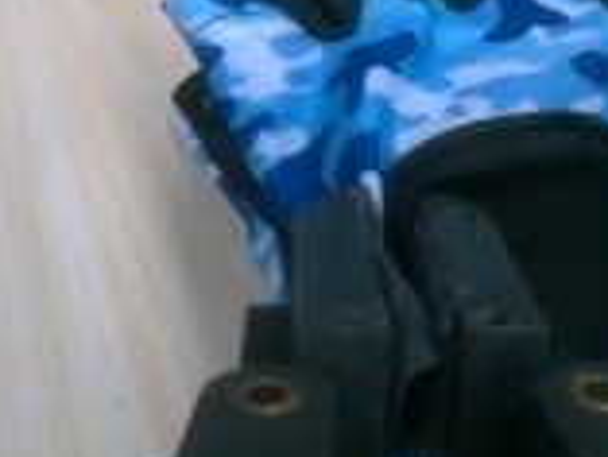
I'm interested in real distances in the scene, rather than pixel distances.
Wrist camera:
how far apart point (114, 29) and point (478, 350)
=> roughly 115 mm
how far apart point (505, 110) and point (160, 183)
=> roughly 66 mm
how far apart point (71, 238) and point (253, 79)
=> roughly 51 mm
Point (253, 79) and point (114, 29): which one is nearer to the camera?
=> Point (253, 79), it seems.
Distance of point (478, 350) from the lens?
=> 74 mm.
Which one is closer up, point (505, 110) or point (71, 238)?
=> It's point (505, 110).
